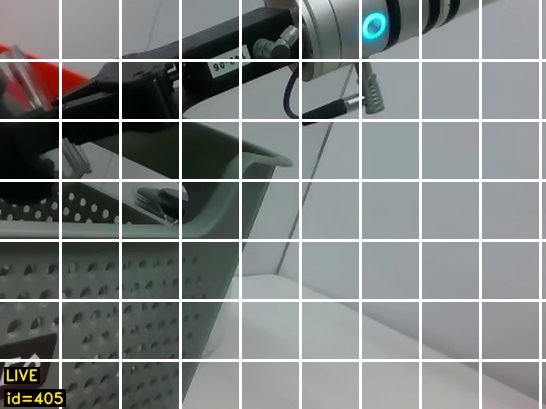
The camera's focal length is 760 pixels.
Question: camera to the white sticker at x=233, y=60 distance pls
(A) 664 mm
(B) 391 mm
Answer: B

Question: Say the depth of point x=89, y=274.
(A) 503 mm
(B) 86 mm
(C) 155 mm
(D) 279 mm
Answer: D

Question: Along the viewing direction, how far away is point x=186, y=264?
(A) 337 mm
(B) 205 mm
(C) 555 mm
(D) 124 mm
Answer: A

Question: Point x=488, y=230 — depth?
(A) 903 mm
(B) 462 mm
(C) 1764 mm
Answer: A

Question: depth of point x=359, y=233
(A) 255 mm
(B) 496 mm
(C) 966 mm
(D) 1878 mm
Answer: C

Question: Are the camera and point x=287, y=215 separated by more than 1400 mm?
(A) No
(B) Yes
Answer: A

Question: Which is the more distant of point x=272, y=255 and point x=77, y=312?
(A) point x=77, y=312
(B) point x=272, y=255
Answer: B

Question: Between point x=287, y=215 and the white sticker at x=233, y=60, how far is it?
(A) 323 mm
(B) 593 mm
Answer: B

